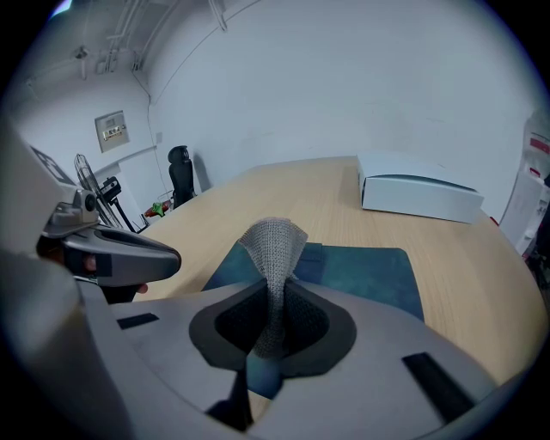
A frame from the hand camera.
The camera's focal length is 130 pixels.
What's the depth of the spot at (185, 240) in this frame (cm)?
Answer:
26.0 cm
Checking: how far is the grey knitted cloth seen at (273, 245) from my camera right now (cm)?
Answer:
10.7 cm
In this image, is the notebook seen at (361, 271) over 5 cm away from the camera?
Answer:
yes
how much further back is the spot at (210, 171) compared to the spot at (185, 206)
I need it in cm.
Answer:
90.9 cm
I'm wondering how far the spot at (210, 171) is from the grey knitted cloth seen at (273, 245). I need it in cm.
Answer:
159.4 cm
